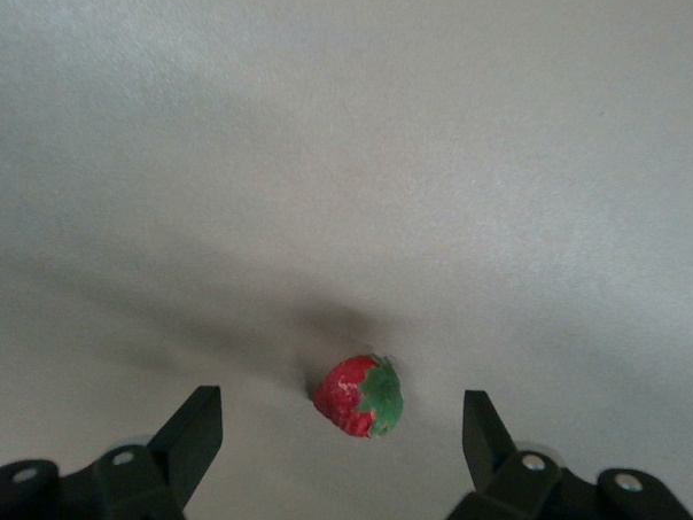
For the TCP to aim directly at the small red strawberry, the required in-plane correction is 6 millimeters to the right and 7 millimeters up.
